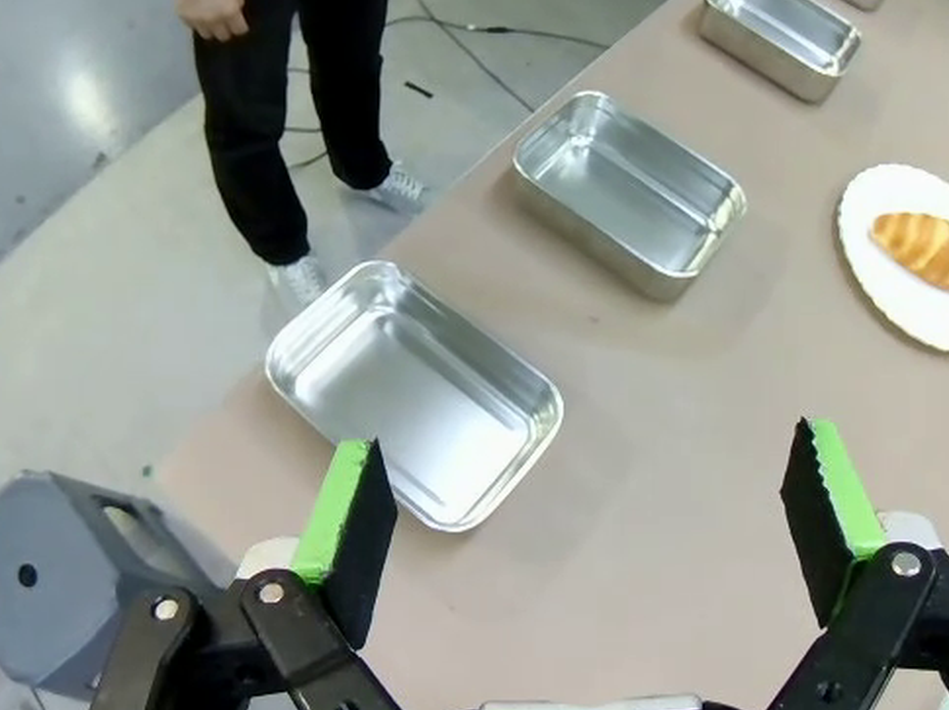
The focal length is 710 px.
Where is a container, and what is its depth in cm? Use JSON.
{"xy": [623, 190], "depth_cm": 64.4}
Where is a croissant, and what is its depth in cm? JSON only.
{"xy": [928, 245], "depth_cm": 62.1}
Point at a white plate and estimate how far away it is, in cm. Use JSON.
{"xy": [946, 319], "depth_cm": 61.2}
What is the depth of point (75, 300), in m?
1.433
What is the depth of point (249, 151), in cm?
117.7
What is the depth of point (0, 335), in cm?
135.2
